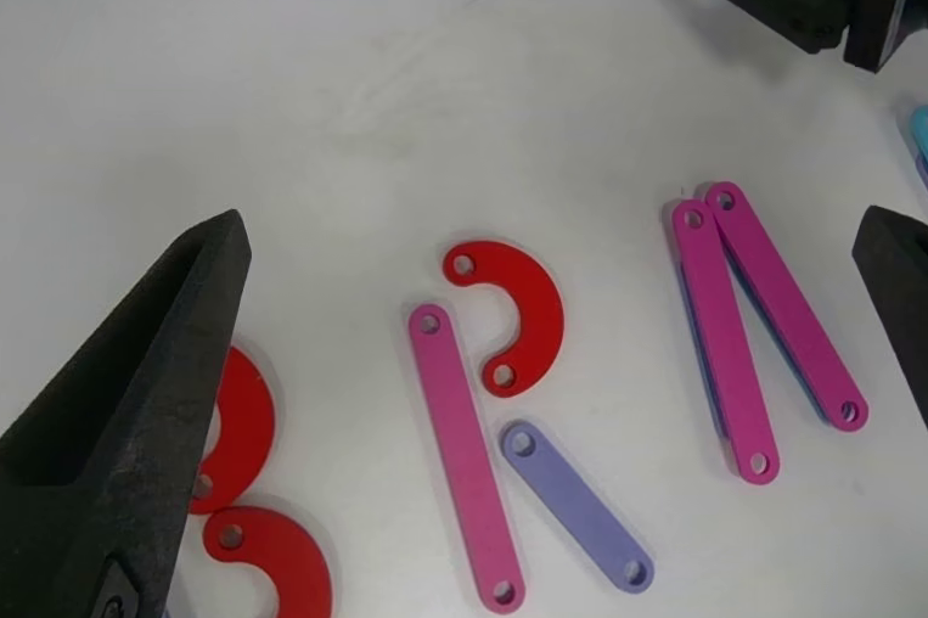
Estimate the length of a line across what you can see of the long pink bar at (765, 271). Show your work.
Physical size ≈ 13.0 cm
Edges: (715, 184), (856, 430)
Apparent size = sqrt((856 - 715)^2 + (430 - 184)^2) = 284 px
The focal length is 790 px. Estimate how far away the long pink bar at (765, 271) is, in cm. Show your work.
Distance = focal length * physical size / apparent size = 790 * 13.0 / 284 = 36.2 cm
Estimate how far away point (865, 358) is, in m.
0.38
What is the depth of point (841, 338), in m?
0.38
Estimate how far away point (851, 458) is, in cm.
36.5
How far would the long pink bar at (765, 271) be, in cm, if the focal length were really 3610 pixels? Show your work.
Distance = focal length * physical size / apparent size = 3610 * 13.0 / 284 = 165.2 cm
